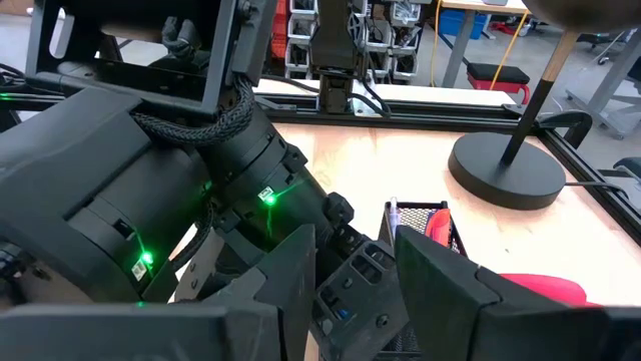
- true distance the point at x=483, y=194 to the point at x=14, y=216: 45.3 centimetres.
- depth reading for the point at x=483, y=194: 42.8 centimetres.
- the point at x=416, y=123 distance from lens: 55.5 centimetres.
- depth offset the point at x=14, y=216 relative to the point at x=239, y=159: -7.1 centimetres.
